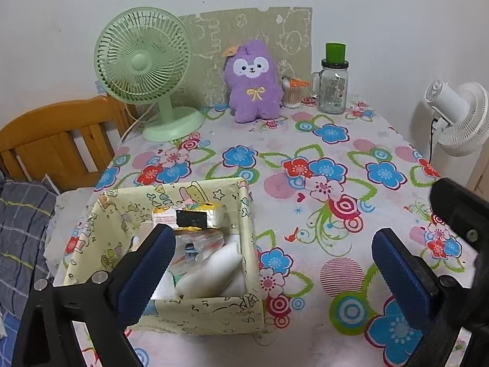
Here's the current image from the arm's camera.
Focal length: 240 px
Operator: Looking at the picture, what's the actual width of the purple plush toy (inches)?
Robot: 4.7 inches.
Operator: How far away from the viewer does the green lid sit (inches)?
Robot: 21.5 inches.
Operator: Tell me how far into the scene the green desk fan sits, measured from the camera. (Unit: inches)
Robot: 15.4 inches.
Operator: What's the straight distance from the yellow cartoon-print fabric box at pixel (119, 212) over to the purple plush toy at pixel (250, 71) (inches)?
Robot: 17.6 inches.
Operator: how far apart the green lid at pixel (336, 51) and the green desk fan at pixel (143, 49)
(Unit: inches)
Robot: 17.4 inches.
